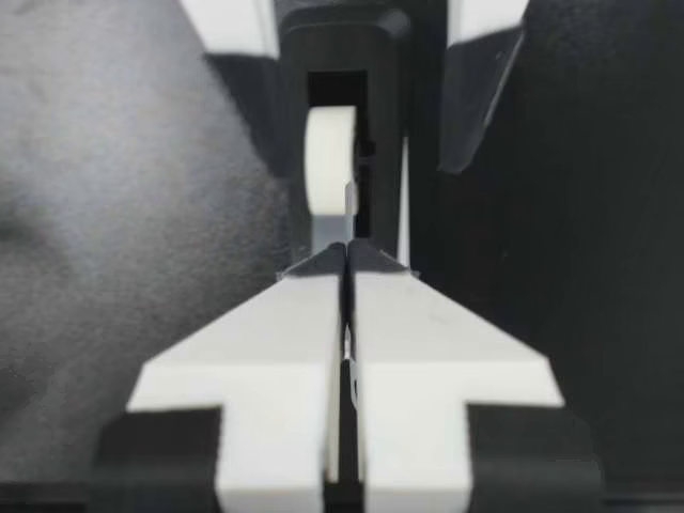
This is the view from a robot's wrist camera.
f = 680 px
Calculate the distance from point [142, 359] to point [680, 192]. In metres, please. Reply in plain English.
Straight-line distance, point [142, 359] to point [680, 192]: 0.299 m.
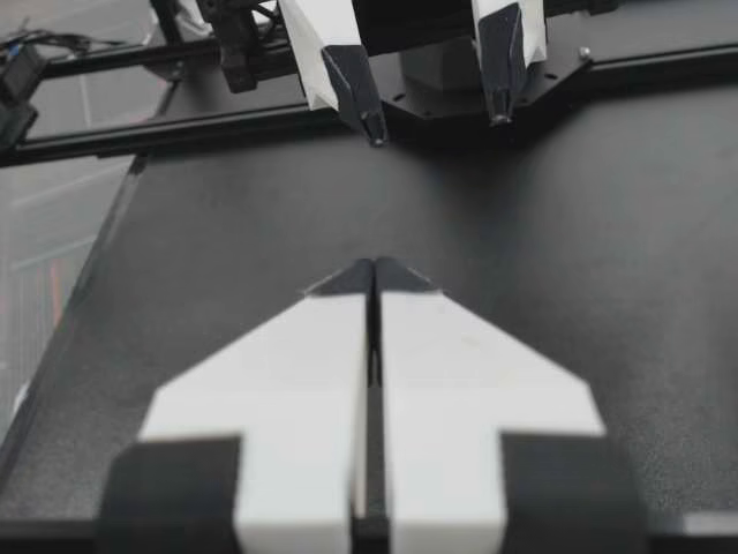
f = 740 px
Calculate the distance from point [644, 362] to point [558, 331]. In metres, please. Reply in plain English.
Straight-line distance, point [644, 362] to point [558, 331]: 0.052 m.
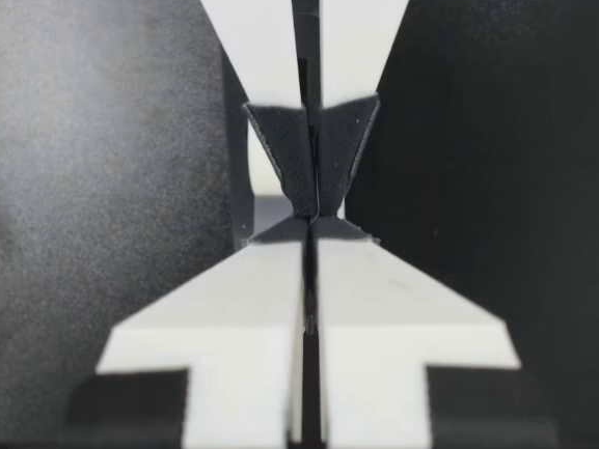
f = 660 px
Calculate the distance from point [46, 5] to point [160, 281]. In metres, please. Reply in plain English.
Straight-line distance, point [46, 5] to point [160, 281]: 0.160 m.
